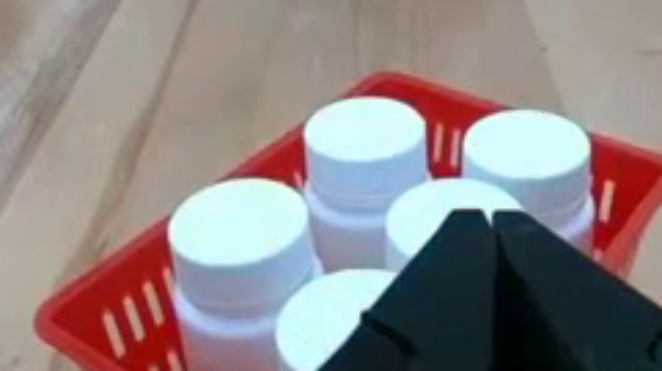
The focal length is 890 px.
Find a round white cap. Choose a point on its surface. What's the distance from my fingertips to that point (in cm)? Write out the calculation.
Where the fingertips would meet: at (483, 246), depth ≈ 10.9 cm
Round white cap: at (237, 229), depth ≈ 22.2 cm
Forward = object depth − fingertip depth = 22.2 − 10.9 = 11.3 cm
Right of the fingertips ≈ -5.0 cm
Down from the fingertips ≈ 1.5 cm
Straight-line distance = √(forward² + right² + down²) = √(11.3² + (-5.0)² + 1.5²) = 12.4 cm
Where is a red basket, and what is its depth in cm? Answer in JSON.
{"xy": [103, 322], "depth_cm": 23.5}
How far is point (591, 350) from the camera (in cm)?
6.9
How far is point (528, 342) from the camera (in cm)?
8.2
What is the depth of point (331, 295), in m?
0.203
